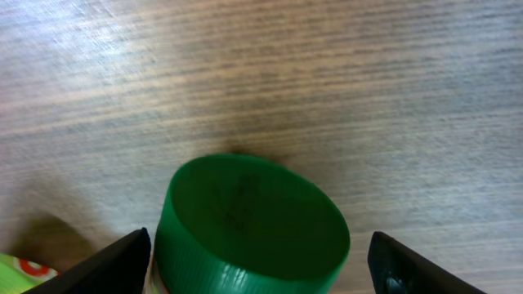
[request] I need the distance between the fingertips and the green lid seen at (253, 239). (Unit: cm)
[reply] Looks like 2.2 centimetres.
